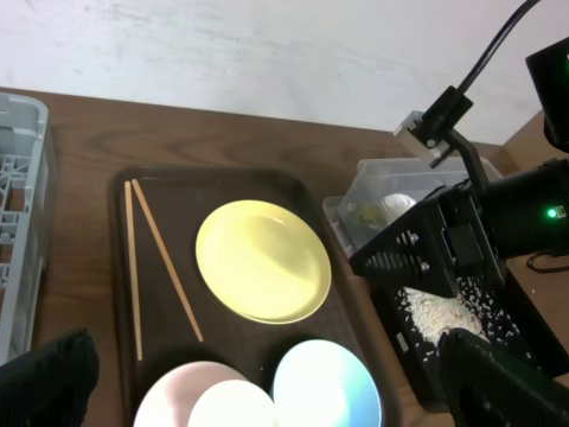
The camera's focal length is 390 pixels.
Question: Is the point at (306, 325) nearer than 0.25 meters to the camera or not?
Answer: No.

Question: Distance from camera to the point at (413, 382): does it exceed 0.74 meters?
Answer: No.

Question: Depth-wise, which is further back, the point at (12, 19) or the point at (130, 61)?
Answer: The point at (130, 61).

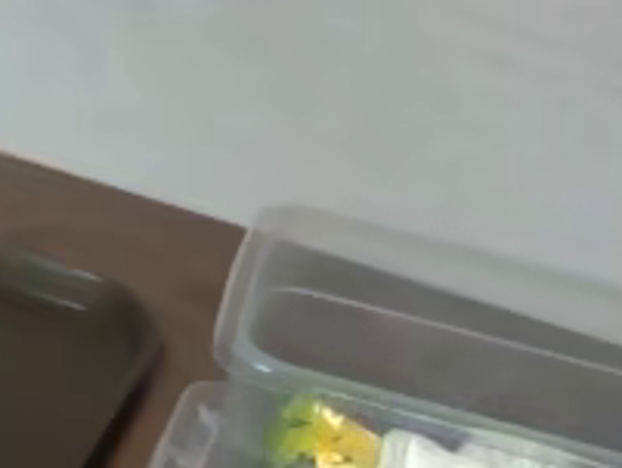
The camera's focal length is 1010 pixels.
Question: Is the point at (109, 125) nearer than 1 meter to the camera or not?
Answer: Yes.

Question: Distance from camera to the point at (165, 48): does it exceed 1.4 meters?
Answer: No.

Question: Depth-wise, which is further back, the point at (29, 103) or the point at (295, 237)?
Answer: The point at (29, 103).

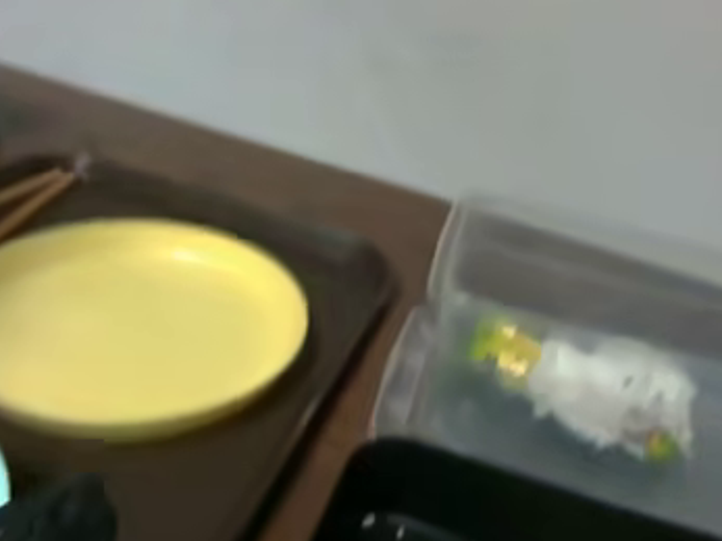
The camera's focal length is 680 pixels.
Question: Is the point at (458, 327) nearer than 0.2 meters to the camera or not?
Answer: No.

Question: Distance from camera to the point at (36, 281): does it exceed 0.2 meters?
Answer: Yes.

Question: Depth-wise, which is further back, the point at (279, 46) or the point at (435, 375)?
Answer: The point at (279, 46).

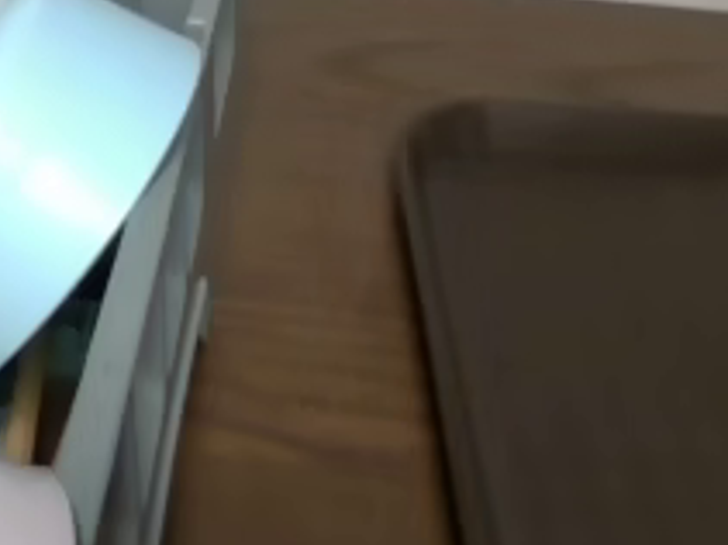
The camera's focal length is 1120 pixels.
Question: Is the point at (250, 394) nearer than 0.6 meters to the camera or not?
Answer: Yes.

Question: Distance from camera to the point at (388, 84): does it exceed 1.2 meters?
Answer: No.

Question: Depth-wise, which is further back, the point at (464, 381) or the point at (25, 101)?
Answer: The point at (464, 381).

